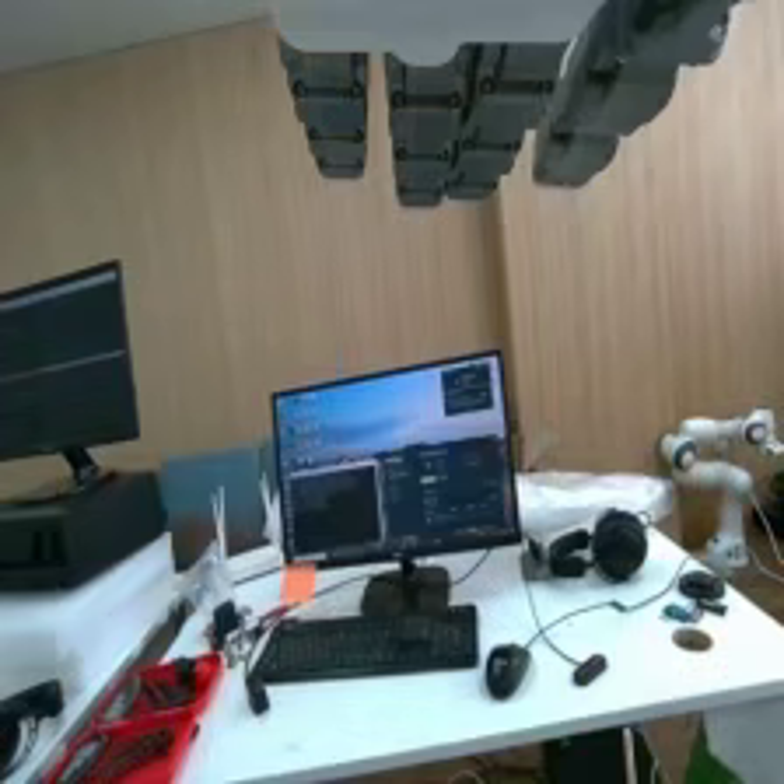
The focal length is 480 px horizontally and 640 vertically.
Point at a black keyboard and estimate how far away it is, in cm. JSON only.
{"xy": [330, 649], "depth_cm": 96.3}
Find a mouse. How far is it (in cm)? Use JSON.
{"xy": [505, 670], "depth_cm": 79.5}
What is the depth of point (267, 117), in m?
2.734
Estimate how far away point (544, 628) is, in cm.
92.9
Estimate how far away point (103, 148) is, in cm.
275.8
